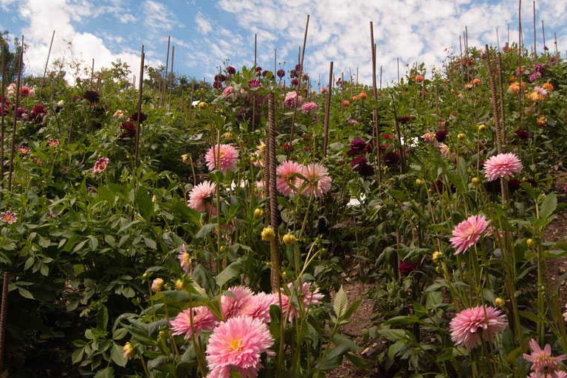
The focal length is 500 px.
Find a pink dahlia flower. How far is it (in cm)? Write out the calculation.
Location: (238, 346)
Endpoints: (207, 365), (267, 328)
Apparent size = √((267 − 207)² + (365 − 328)²) = 70 px
Physical size ≈ 13.0 cm
Distance from the camera = focal length × physical size / apparent size = 500 × 13.0 / 70 = 92.9 cm
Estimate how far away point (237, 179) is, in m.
1.60
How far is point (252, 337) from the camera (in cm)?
92.5
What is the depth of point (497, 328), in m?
1.23
